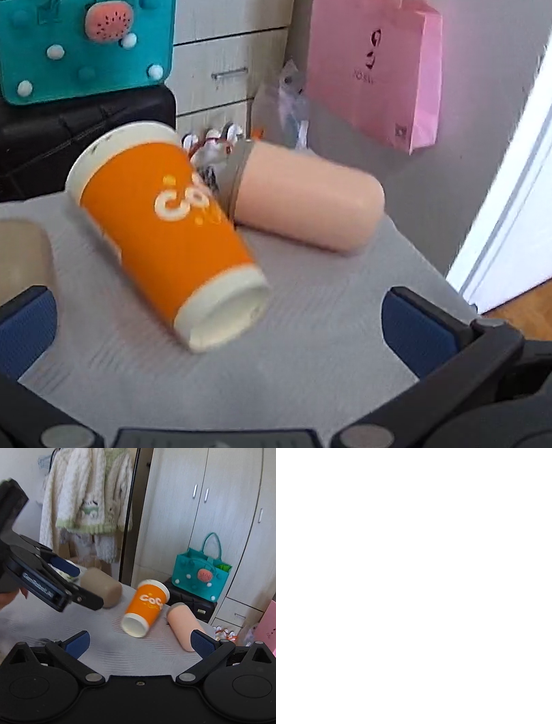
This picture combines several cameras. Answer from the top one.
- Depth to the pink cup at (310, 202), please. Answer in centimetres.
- 35 centimetres
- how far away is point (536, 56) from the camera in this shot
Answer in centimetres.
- 69 centimetres
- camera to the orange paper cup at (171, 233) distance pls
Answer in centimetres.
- 28 centimetres
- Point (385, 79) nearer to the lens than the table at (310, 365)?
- no
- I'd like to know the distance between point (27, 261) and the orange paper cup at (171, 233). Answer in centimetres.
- 8 centimetres
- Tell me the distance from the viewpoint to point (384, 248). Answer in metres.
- 0.39 metres
